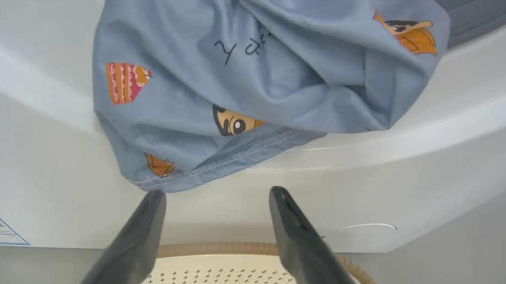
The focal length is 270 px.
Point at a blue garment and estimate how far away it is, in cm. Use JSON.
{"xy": [262, 53], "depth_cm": 13.4}
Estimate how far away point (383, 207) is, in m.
0.268
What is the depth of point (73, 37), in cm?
13.3
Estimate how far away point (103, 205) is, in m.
0.236
